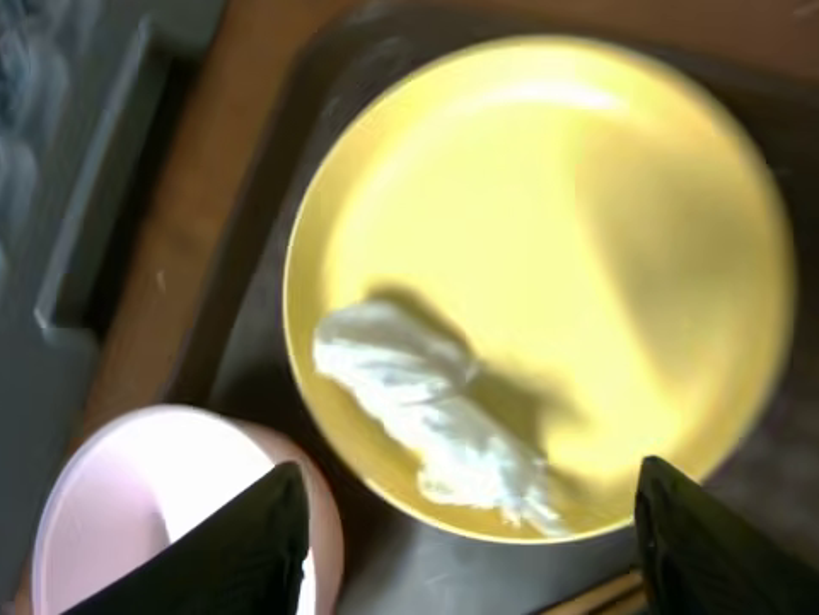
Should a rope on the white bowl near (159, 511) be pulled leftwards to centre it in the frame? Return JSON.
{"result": "no"}
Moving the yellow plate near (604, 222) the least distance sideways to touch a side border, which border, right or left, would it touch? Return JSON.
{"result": "right"}
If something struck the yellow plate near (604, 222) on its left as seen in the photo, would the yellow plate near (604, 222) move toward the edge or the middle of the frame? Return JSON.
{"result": "the edge"}
